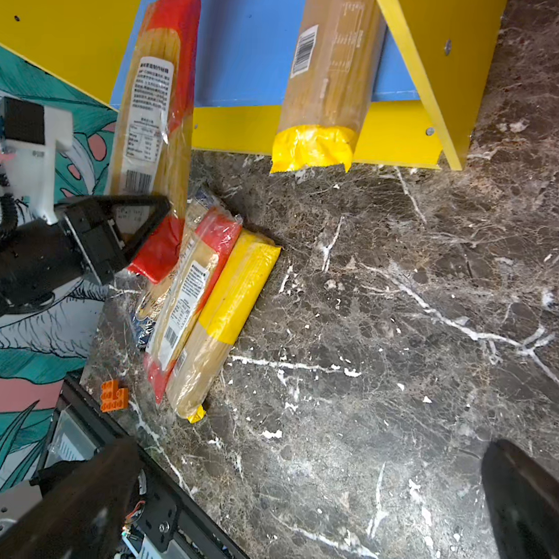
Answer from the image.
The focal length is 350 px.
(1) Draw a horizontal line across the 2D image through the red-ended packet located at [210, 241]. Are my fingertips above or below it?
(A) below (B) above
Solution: A
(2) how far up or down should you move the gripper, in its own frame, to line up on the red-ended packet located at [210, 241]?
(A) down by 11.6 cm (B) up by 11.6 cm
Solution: A
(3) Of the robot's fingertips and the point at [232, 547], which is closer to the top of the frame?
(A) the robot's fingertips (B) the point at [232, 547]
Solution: A
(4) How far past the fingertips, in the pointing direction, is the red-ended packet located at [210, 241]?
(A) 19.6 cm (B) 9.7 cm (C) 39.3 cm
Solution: C
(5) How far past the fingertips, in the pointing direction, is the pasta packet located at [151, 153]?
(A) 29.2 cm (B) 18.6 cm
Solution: A
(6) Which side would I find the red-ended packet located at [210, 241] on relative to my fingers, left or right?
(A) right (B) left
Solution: B
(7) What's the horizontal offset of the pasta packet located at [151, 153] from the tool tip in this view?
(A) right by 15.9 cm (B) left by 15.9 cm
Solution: B
